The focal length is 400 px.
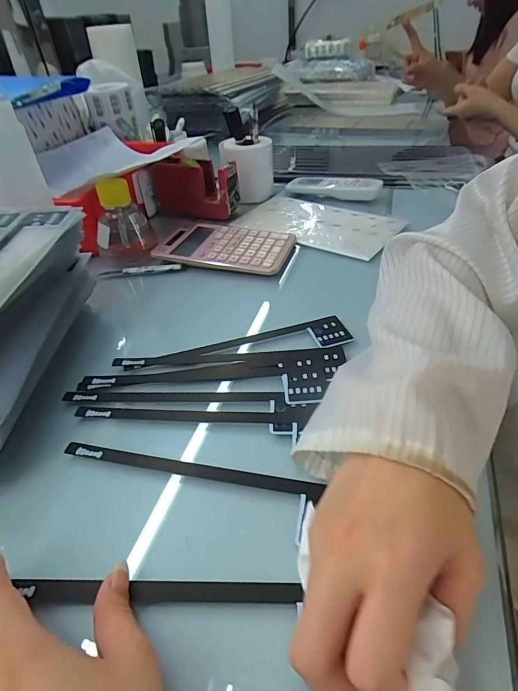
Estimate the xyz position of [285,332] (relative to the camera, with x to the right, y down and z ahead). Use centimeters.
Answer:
(2.7, -1.3, 41.4)

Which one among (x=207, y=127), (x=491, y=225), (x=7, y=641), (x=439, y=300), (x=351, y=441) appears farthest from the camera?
(x=207, y=127)

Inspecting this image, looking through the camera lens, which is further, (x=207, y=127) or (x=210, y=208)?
(x=207, y=127)

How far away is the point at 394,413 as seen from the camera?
21.4 cm

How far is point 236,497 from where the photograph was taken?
0.29 meters

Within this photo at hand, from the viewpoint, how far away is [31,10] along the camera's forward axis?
0.76m

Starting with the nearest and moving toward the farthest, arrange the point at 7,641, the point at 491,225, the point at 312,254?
the point at 7,641, the point at 491,225, the point at 312,254

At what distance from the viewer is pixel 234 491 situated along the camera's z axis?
11.42 inches

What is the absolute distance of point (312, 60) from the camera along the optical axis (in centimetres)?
143.7

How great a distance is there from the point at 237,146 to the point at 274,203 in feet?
0.36

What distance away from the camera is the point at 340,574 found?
172 millimetres

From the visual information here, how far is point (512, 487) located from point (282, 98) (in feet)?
4.18

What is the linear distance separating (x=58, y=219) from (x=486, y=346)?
39.3 centimetres

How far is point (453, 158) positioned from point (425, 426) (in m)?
0.72

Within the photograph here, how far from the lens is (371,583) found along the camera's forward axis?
0.542 ft

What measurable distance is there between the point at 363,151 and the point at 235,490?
2.660 ft

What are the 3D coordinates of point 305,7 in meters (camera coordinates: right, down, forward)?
(0.216, -1.561, 1.854)

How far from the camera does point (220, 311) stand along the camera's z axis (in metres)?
0.52

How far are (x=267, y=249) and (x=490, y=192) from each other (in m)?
0.27

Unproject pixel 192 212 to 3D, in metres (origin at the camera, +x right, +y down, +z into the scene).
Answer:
(-0.109, -0.217, 0.657)

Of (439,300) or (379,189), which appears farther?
(379,189)

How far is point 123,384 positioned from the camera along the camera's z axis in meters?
0.37

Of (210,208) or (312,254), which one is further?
(210,208)
